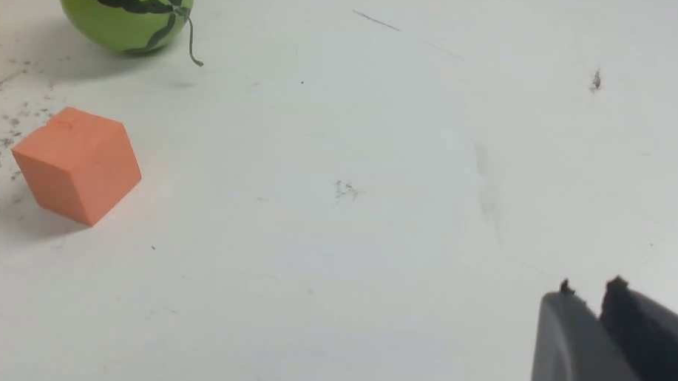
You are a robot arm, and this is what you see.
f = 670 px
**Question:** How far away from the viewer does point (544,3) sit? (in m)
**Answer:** ~0.396 m

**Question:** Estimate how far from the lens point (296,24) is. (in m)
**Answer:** ~0.408 m

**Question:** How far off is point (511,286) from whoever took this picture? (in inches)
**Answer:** ~10.1 in

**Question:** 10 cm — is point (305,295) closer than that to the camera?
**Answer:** nope

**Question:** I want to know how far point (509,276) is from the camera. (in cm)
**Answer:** ~25.9 cm

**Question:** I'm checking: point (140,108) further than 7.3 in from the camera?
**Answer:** yep

